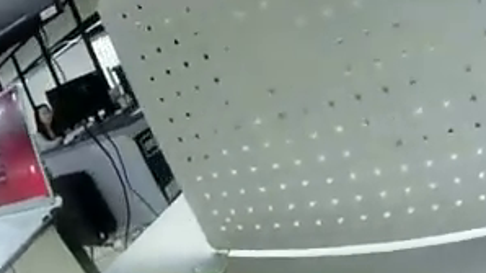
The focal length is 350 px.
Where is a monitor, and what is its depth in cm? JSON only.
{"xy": [80, 98], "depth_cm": 294.5}
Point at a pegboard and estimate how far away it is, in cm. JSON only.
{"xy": [457, 53], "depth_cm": 22.0}
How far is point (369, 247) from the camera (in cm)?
33.9
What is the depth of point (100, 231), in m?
2.458
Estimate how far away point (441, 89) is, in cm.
23.8
